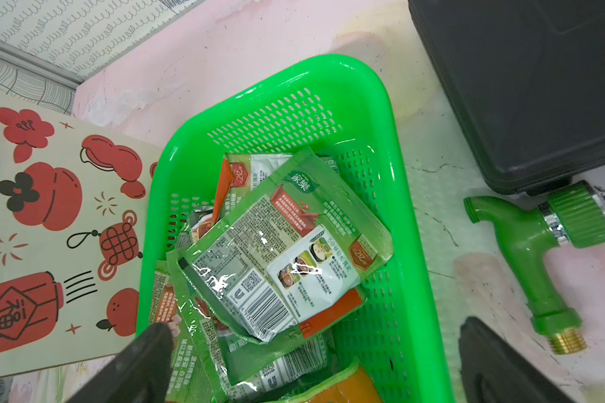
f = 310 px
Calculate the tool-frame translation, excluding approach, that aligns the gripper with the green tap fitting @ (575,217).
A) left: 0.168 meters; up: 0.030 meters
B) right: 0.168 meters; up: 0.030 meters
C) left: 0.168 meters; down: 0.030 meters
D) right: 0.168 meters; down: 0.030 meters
D
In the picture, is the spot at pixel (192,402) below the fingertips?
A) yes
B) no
A
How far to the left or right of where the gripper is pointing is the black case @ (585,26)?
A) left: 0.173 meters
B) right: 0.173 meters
B
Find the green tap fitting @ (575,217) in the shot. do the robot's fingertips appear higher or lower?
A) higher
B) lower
B
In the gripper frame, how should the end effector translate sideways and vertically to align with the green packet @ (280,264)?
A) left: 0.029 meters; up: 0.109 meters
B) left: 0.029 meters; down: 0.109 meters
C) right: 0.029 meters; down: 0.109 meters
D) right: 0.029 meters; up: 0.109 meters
B
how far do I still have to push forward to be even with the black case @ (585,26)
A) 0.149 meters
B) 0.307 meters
A
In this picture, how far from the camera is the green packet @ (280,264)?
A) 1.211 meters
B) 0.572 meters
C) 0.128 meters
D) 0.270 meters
D
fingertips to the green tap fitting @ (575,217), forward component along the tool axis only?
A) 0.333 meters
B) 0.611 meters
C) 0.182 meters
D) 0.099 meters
D
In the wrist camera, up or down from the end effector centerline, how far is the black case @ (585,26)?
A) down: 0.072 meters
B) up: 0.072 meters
B
